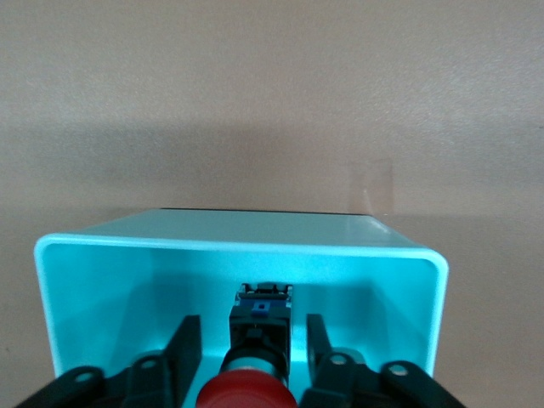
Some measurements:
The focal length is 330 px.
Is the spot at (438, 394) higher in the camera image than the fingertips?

No.

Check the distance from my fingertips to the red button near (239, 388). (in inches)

It's 2.1 in.

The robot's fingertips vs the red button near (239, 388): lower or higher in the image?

The robot's fingertips are higher in the image.

